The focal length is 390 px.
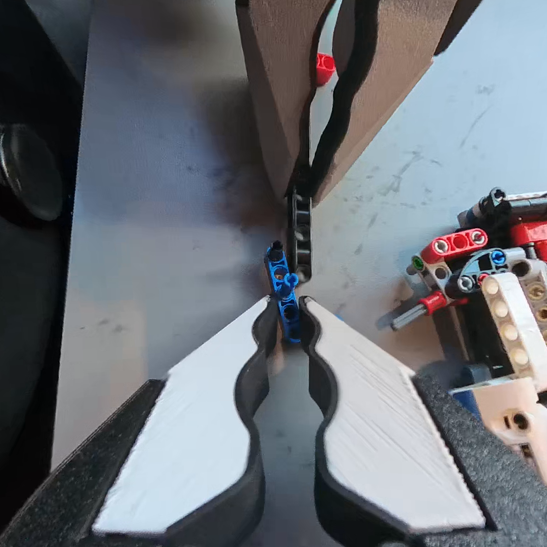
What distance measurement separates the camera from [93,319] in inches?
5.91

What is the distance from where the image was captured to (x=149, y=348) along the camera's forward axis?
148mm

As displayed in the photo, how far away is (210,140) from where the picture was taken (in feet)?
0.597

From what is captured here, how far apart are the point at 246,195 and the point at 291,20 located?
6.5 centimetres

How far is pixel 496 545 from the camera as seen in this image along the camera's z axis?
53mm

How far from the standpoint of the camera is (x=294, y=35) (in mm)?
129

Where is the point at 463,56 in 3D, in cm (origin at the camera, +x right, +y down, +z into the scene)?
(9.6, -10.5, 21.4)

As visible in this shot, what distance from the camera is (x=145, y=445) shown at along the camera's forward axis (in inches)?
2.90

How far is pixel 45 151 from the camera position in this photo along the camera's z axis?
15.7 centimetres

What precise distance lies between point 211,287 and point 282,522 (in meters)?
0.093

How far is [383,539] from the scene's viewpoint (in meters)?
0.058

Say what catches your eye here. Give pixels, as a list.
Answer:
- blue L-shaped liftarm (282, 293)

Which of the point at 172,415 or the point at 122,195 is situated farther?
the point at 122,195

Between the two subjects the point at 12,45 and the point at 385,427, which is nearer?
the point at 385,427

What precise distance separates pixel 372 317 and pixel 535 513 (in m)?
0.106

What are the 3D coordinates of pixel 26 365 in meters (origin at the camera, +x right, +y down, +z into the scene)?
(-0.088, 0.034, 0.141)

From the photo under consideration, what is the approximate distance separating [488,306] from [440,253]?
0.085 ft
